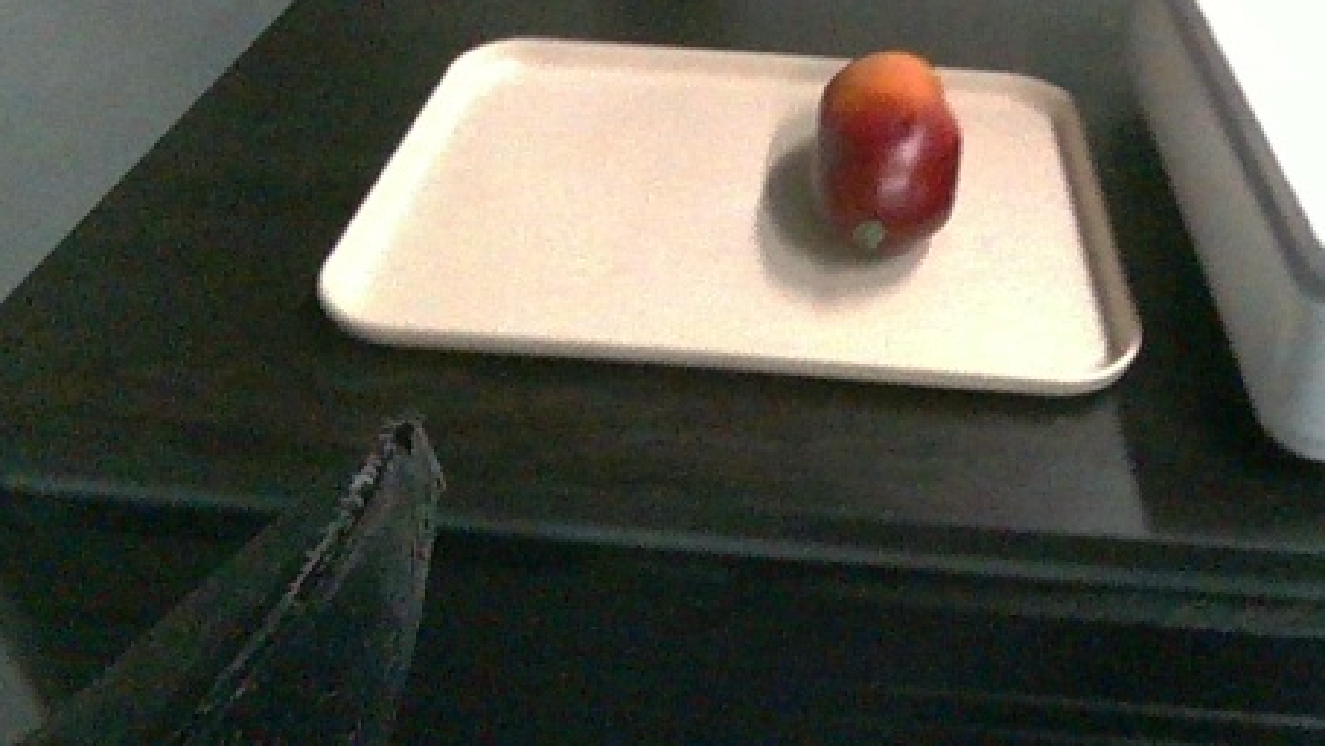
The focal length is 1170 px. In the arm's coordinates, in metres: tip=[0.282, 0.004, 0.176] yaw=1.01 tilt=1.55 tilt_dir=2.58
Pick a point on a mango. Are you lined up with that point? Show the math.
Mango: at (886, 147)
Where the gripper would land if lowered vertically: below the image
Offset right in the image ~ 0.034 m
Offset up in the image ~ 0.316 m
Image right, in the arm's axes = (cos(yaw), sin(yaw)) = (cos(1.01), sin(1.01)) = (0.532, 0.847)
Image up, in the arm's axes = (-sin(yaw), cos(yaw)) = (-0.847, 0.532)
Move = offset right * image right + offset up * image up = 0.034 * (0.532, 0.847) + 0.316 * (-0.847, 0.532) = (-0.250, 0.197) m
Goal = tip + move = (0.282, 0.004) + (-0.250, 0.197) = (0.032, 0.201) m
Length of the move = sqrt((-0.250)**2 + 0.197**2) = 0.318 m
Lined up (within 0.02 m)? 0.318 >= 0.02, so no
